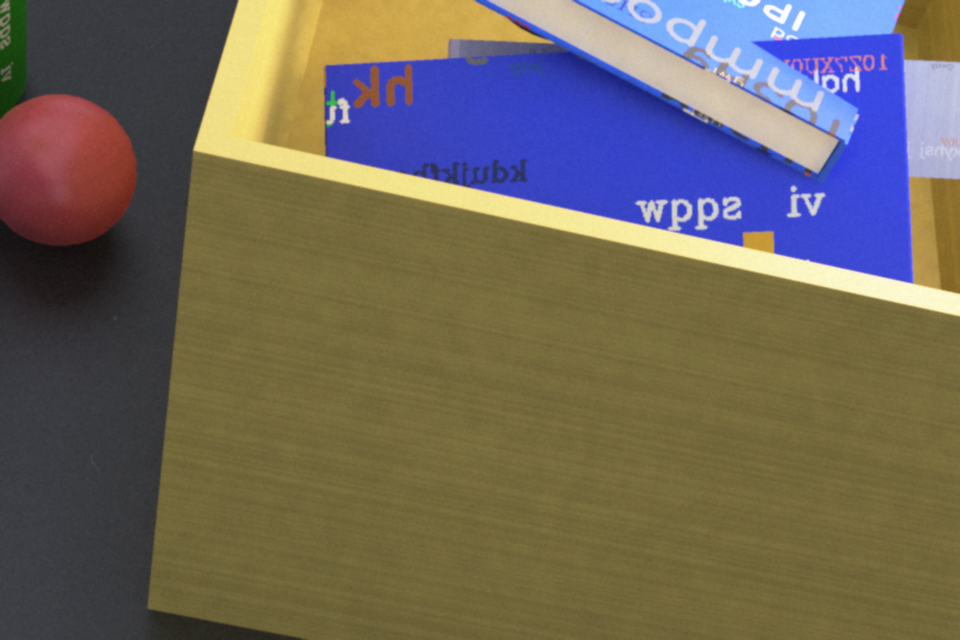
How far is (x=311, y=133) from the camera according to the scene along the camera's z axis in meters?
0.718

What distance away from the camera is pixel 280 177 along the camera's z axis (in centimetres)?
40.6

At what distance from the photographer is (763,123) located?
50.8cm

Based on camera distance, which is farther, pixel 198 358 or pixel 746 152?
pixel 746 152

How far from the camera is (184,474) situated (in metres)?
0.506

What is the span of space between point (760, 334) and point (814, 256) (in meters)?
0.088

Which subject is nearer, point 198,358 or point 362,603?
point 198,358

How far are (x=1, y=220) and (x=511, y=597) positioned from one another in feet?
0.856

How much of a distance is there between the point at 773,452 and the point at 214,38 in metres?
0.376

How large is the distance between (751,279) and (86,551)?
10.69 inches

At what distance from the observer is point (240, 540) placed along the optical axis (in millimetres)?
531

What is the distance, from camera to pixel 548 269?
0.421 metres

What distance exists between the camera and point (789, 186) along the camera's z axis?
1.683ft

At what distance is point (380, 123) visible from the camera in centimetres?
53.1

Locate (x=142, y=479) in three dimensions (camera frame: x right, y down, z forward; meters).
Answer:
(-0.118, 0.056, 0.600)

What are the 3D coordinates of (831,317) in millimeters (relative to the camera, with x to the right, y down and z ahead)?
(87, -1, 424)

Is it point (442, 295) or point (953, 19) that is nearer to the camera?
point (442, 295)
